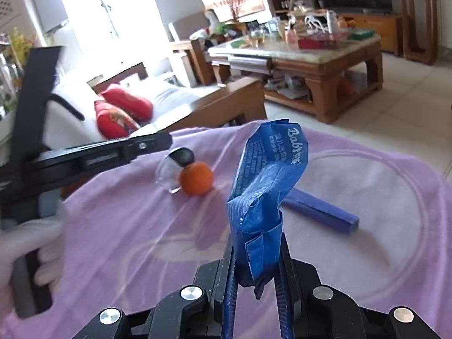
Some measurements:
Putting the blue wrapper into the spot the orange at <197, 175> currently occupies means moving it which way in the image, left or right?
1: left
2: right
1
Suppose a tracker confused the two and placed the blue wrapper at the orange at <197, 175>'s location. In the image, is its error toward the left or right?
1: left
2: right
1
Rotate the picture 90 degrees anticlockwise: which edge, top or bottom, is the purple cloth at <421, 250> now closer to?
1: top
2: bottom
1
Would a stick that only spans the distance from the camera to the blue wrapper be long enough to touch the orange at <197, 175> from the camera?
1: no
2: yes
1
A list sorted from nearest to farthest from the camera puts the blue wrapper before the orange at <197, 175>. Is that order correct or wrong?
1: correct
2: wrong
1
